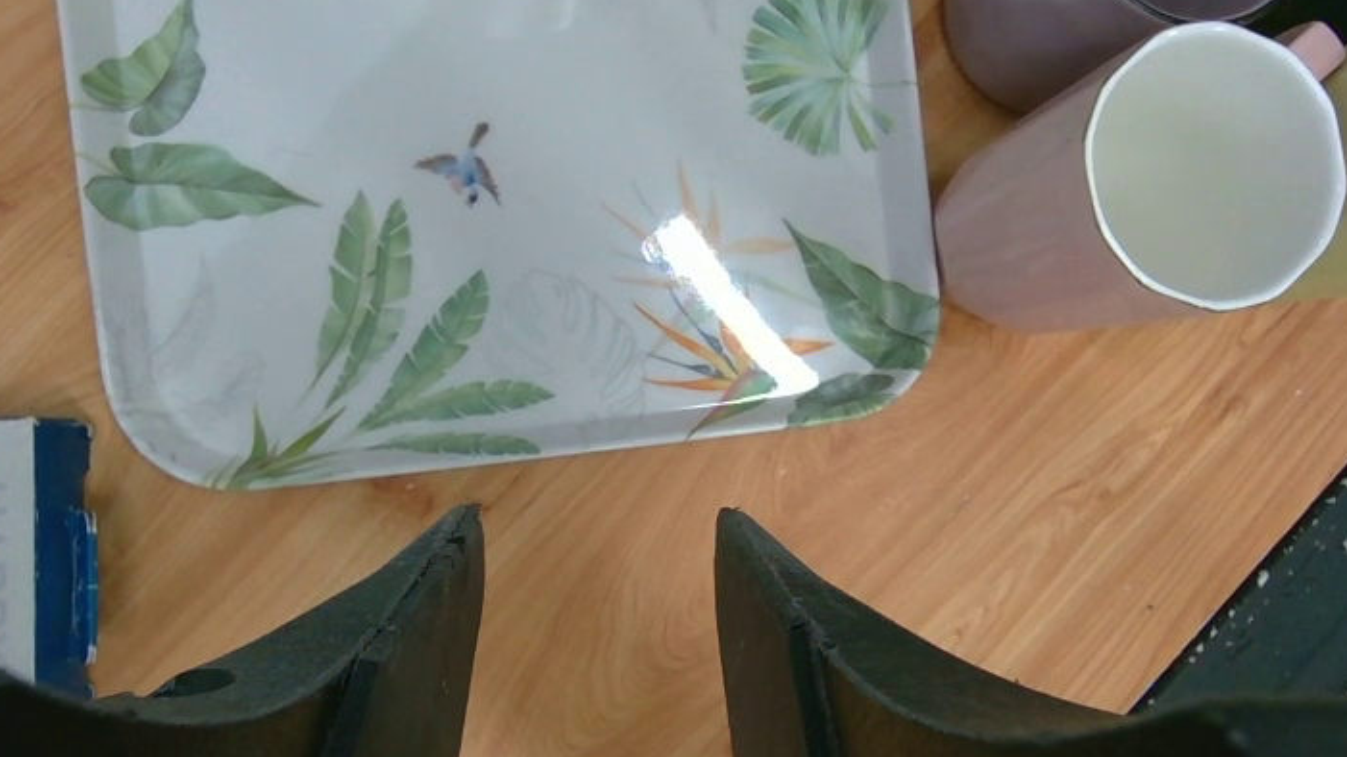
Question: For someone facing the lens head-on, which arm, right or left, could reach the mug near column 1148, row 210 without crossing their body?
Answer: left

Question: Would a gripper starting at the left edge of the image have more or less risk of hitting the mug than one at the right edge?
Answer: less

